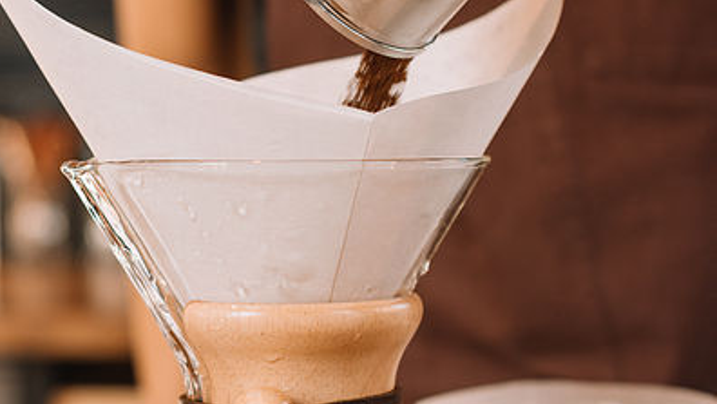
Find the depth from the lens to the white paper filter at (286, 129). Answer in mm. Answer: 656
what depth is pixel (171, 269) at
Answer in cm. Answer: 69
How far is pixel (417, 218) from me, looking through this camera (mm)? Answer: 675
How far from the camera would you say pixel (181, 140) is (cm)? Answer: 67
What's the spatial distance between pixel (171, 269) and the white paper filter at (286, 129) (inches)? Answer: 3
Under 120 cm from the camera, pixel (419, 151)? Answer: Yes.
